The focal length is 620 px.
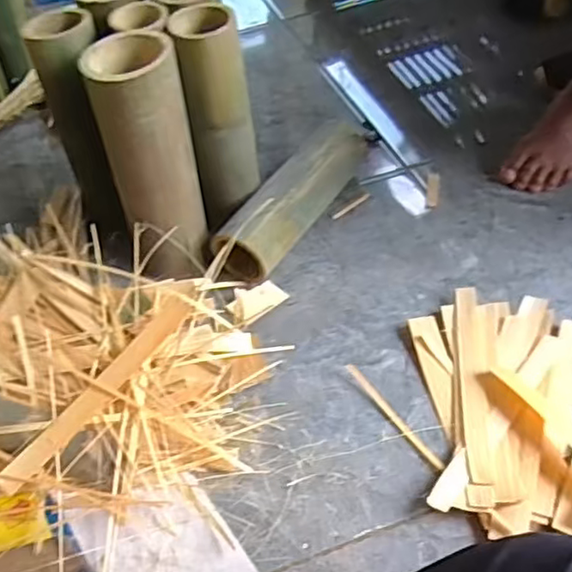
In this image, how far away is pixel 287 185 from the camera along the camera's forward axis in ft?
2.861

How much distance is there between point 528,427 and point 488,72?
1.181m

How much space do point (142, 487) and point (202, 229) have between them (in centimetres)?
37.1

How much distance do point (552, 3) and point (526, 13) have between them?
9.3 centimetres

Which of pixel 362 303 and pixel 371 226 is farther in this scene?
pixel 371 226

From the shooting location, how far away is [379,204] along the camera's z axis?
95.8 centimetres

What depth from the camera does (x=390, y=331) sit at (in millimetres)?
793

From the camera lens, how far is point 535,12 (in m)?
1.318

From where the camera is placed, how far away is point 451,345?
2.517 feet

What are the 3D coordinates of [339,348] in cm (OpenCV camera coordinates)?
(6.5, 8.0, 77.4)

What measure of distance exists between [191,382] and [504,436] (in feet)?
1.131

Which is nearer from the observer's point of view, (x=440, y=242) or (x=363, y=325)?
(x=363, y=325)

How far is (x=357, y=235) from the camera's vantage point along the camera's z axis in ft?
3.025

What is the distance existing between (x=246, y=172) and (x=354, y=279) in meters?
0.207

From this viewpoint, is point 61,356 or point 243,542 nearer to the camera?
point 243,542

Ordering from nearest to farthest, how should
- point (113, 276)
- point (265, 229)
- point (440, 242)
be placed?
point (113, 276) → point (265, 229) → point (440, 242)

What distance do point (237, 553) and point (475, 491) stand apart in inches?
9.84

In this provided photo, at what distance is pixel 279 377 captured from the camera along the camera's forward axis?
29.15 inches

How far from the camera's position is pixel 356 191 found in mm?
970

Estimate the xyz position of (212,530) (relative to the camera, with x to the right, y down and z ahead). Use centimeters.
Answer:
(-7.5, 24.9, 59.9)

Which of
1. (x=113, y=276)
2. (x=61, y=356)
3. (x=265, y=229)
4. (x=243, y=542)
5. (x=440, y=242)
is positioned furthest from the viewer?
(x=440, y=242)

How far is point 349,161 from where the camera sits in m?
0.951

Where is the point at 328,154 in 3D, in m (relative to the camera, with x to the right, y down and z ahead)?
(0.057, -0.179, 0.922)
